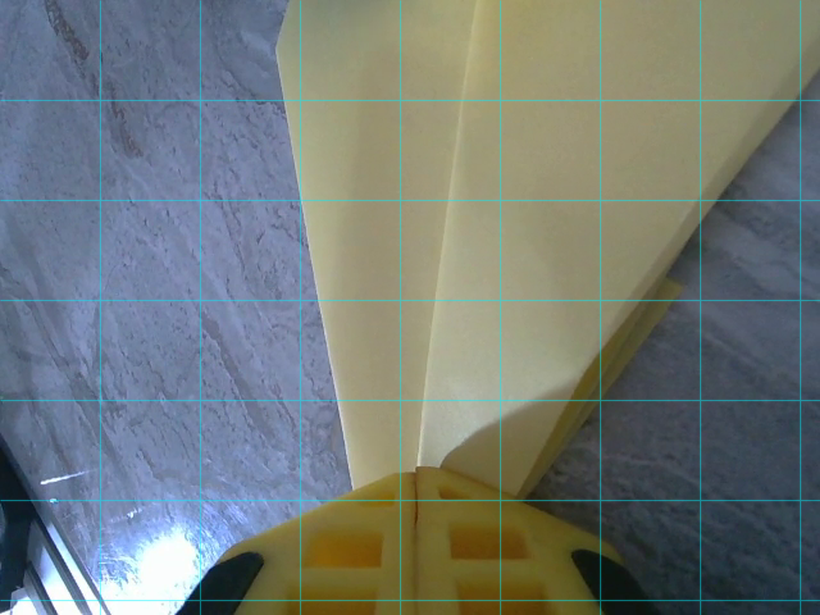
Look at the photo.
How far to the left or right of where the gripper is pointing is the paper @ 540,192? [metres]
0.019 m right
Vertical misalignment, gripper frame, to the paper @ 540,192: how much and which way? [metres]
0.055 m up
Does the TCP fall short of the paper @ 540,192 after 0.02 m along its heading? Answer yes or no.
no
